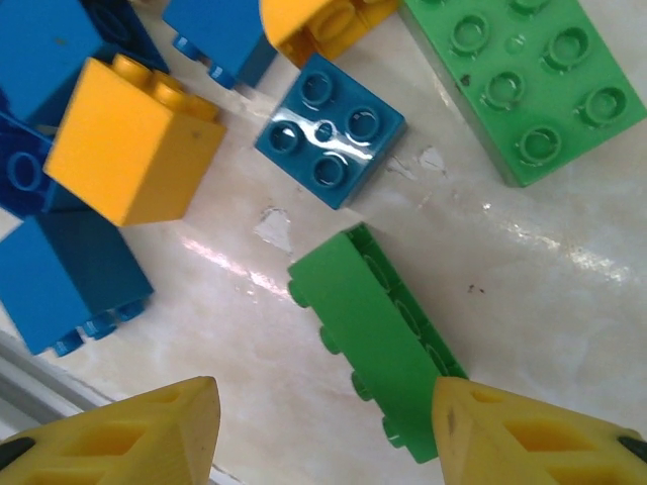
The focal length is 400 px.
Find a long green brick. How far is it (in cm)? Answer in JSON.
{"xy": [374, 322], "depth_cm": 10.2}
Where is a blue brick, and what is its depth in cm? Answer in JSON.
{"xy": [331, 131], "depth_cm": 11.0}
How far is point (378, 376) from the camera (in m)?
0.10
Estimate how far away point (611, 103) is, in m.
0.09
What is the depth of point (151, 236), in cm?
15.3
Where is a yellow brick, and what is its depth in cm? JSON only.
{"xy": [137, 140], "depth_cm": 11.3}
